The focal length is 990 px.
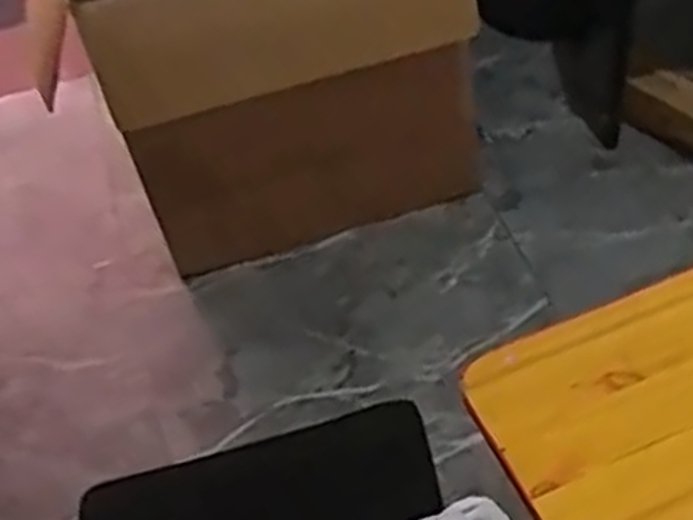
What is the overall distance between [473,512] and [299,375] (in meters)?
1.24

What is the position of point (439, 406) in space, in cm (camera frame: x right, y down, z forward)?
(17.1, 27.0, 180.0)

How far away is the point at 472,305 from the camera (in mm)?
2095

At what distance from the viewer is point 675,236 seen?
204.2 cm

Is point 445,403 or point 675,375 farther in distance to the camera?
point 445,403

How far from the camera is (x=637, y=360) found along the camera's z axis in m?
1.00

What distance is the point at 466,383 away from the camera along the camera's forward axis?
1001 millimetres

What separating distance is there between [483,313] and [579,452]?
1.17m

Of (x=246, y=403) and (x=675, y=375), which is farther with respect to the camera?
(x=246, y=403)

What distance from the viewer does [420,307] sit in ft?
6.85

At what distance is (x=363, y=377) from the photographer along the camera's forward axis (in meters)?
1.92

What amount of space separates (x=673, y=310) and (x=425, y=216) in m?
1.11

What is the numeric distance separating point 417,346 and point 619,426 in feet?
3.76

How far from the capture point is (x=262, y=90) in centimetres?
180.2

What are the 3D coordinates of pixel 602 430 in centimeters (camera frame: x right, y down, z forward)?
(25.3, 16.9, 95.0)

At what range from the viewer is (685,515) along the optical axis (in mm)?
874

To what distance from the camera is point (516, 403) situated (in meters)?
0.98

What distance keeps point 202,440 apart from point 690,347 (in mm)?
1185

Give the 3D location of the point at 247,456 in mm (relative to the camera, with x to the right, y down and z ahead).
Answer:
(-127, 256, 1288)
